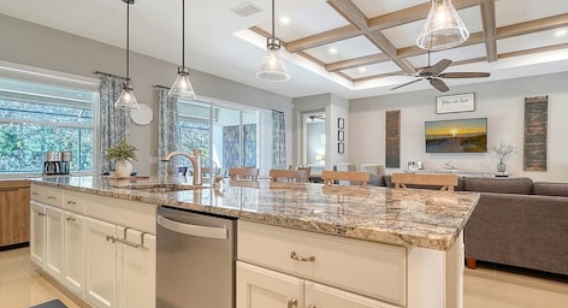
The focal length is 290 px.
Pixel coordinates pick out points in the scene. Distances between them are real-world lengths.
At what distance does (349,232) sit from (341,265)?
4.8 inches

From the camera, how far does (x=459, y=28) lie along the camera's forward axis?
1643 mm

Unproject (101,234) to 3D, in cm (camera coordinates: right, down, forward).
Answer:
(-106, 48, 191)

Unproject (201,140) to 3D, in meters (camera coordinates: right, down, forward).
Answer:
(-1.55, -0.27, 5.99)

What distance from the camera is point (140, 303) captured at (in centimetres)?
163

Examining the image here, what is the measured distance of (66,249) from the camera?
2.29 metres

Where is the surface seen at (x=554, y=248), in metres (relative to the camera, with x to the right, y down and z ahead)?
(2.31, 0.81, 2.20)

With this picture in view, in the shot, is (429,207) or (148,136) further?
(148,136)

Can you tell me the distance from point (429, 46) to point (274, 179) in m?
1.91

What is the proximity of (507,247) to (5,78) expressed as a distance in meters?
5.93

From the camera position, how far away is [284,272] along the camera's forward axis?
1.02m

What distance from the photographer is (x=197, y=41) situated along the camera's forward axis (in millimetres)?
4353

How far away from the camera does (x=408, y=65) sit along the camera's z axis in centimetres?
541

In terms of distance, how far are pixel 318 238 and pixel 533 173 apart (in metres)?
6.41

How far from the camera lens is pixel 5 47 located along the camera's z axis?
396 cm

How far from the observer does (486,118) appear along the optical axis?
569 cm

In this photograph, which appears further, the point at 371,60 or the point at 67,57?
the point at 371,60

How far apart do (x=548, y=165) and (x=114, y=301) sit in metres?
6.84

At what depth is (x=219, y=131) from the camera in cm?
649

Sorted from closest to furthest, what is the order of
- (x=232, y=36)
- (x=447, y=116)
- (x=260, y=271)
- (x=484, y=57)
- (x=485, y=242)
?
(x=260, y=271)
(x=485, y=242)
(x=232, y=36)
(x=484, y=57)
(x=447, y=116)

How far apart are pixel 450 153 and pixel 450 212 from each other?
5.96 meters

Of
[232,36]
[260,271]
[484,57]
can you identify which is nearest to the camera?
[260,271]

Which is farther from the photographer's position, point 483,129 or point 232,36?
point 483,129
